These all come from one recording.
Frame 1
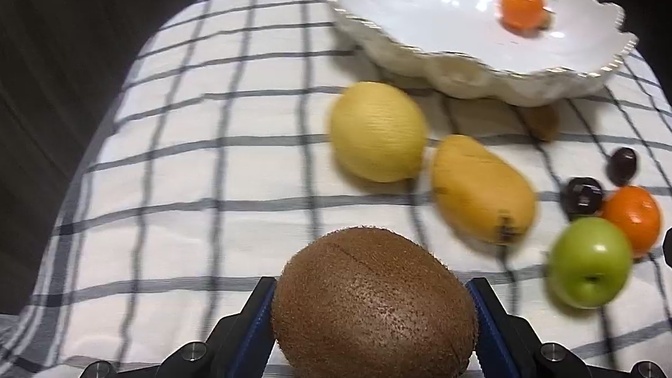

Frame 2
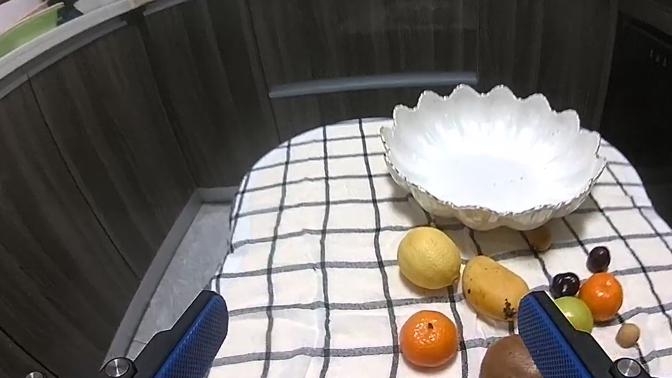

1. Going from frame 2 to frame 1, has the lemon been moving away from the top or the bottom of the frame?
the bottom
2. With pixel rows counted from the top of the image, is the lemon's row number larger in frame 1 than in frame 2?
no
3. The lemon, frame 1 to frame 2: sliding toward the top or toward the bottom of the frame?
toward the bottom
